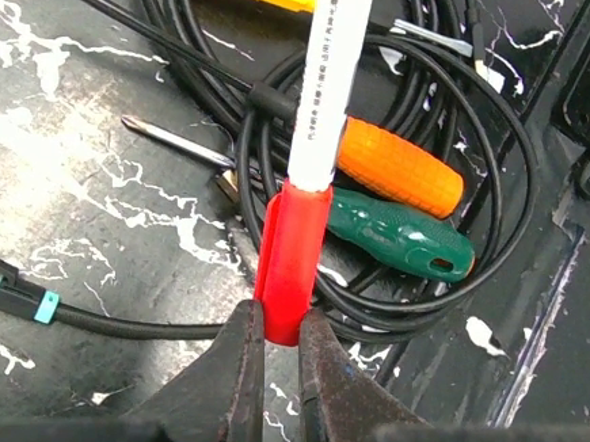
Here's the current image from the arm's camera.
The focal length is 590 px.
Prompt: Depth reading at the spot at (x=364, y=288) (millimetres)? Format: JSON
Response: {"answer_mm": 266}

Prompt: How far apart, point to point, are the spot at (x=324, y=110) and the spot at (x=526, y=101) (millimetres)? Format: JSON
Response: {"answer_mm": 252}

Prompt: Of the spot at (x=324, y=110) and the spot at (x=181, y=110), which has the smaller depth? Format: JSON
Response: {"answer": "spot at (x=324, y=110)"}

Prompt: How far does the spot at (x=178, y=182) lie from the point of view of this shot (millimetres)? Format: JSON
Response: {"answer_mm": 247}

